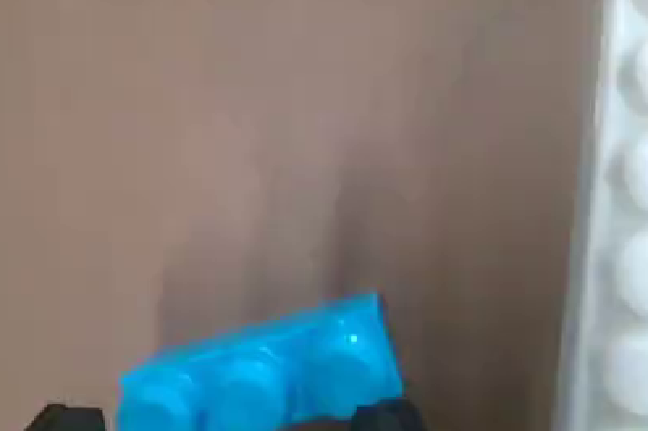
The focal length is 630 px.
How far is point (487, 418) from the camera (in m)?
0.237
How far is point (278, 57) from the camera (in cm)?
24.8
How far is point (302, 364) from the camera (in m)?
0.199
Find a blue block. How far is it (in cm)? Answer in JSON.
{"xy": [259, 380], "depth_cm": 19.6}
